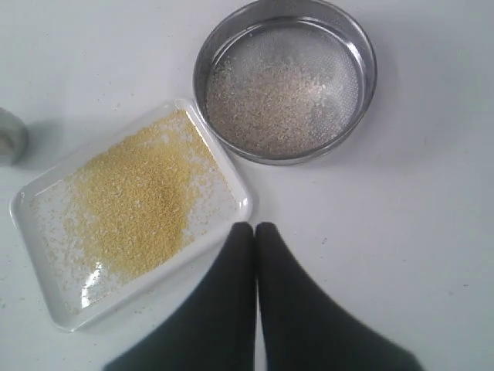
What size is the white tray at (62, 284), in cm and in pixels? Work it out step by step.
Real size ≈ 26.9 cm
Edges: (33, 265), (226, 156)
Size in pixels = sqrt((226 - 33)^2 + (265 - 156)^2) = 222 px
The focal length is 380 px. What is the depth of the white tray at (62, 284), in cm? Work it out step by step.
Depth = focal length * real size / size in pixels = 380 * 26.9 / 222 = 46.0 cm
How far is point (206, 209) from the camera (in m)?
0.463
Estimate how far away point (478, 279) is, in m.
0.399
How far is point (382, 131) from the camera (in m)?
0.470
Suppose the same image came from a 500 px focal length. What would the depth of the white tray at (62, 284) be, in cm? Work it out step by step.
Depth = focal length * real size / size in pixels = 500 * 26.9 / 222 = 60.6 cm
